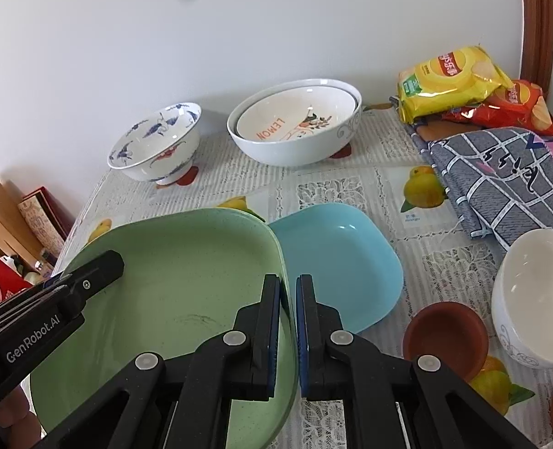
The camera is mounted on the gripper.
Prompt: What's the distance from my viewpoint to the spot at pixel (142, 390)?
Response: about 5.6 cm

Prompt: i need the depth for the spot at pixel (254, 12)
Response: about 36.2 cm

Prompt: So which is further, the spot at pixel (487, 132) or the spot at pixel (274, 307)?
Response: the spot at pixel (487, 132)

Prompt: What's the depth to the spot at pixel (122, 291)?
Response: about 16.2 cm

